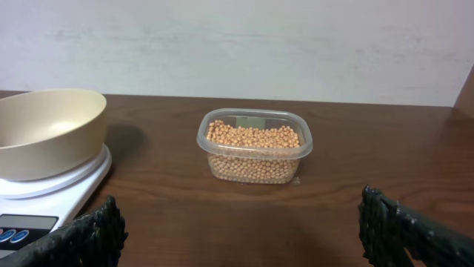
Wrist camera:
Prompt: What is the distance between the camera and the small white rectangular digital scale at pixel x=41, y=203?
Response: I'd say 282 mm.

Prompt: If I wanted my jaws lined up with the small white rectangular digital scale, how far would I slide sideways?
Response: Something like 229 mm to the left.

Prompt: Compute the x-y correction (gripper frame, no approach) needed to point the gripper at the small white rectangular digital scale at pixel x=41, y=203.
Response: It's 229 mm to the left and 123 mm down.

